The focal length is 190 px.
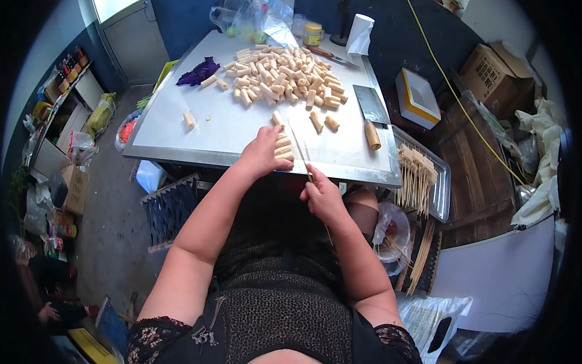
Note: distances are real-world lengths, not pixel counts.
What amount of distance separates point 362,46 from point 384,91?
1.395ft

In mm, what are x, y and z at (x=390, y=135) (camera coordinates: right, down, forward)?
(313, -143, 519)

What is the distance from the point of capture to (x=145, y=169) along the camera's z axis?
666mm

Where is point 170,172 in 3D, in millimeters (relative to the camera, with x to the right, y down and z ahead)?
(-539, -37, 715)

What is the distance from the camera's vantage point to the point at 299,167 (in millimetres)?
460

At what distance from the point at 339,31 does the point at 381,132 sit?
616 mm

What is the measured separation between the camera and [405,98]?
0.812 m

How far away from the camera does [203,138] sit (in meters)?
0.468

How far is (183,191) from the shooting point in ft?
2.084

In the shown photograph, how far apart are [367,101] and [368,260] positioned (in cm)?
49.6

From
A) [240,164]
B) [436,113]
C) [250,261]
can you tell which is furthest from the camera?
[436,113]

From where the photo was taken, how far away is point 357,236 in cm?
33.1

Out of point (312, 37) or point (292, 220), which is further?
point (292, 220)

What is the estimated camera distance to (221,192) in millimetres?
325

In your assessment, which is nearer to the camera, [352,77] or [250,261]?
[250,261]

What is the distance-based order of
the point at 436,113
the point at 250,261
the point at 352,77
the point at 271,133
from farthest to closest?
1. the point at 436,113
2. the point at 352,77
3. the point at 250,261
4. the point at 271,133

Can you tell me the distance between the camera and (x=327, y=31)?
2.295ft

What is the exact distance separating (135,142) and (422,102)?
1.493 meters

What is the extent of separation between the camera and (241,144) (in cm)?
46.9

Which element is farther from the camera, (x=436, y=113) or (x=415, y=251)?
(x=436, y=113)

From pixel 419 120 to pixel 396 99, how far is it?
0.607 feet

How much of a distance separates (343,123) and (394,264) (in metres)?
0.599

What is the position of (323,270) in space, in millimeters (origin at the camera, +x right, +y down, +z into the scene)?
(86, 233, 451)
